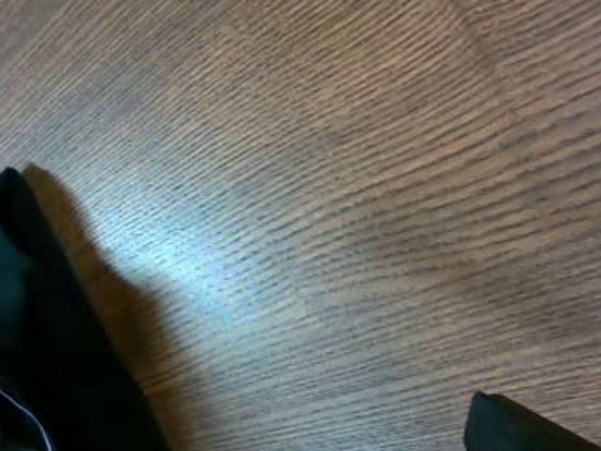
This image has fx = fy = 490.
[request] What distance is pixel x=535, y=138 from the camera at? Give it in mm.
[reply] 134 millimetres.
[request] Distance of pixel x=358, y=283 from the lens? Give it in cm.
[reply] 15.5 centimetres.
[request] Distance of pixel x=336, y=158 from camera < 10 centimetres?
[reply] No.
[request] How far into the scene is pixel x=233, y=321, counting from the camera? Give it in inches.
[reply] 6.8 inches.
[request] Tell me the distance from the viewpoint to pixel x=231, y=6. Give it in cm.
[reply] 16.0 centimetres.
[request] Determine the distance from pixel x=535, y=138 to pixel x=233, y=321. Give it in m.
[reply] 0.110 metres.
